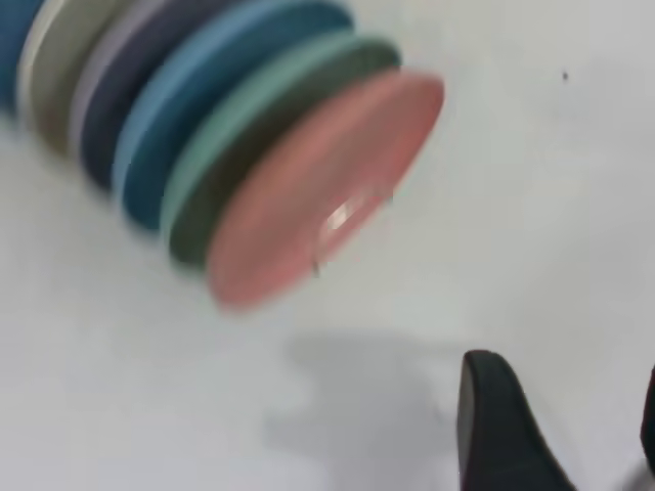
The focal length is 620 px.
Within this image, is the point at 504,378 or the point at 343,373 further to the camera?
the point at 343,373

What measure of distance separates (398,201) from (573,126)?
14.8 cm

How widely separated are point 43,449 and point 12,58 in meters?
0.307

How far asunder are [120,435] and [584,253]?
386 mm

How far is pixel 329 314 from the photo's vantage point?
0.492 m

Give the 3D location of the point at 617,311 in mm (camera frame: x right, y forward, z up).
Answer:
(216, 482, -45)

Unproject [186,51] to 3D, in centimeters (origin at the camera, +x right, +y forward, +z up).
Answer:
(-7.8, 33.2, 10.6)

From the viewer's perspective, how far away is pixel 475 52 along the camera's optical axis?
0.504 metres

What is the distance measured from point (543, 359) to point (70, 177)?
15.79 inches

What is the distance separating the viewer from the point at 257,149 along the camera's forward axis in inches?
13.41

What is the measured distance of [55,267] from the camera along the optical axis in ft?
1.656

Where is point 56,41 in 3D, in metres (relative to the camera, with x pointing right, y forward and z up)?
(-0.143, 0.325, 0.109)

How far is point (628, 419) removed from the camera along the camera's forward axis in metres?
0.475

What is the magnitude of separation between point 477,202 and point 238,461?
0.274m

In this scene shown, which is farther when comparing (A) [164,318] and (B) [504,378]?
(A) [164,318]

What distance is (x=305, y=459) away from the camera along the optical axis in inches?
19.04

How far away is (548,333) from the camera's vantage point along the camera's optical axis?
0.483 m

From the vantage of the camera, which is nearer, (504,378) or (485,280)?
(504,378)

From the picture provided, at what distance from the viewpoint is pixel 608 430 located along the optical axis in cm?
47.5

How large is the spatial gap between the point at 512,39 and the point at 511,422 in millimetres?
466

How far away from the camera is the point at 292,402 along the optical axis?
488mm
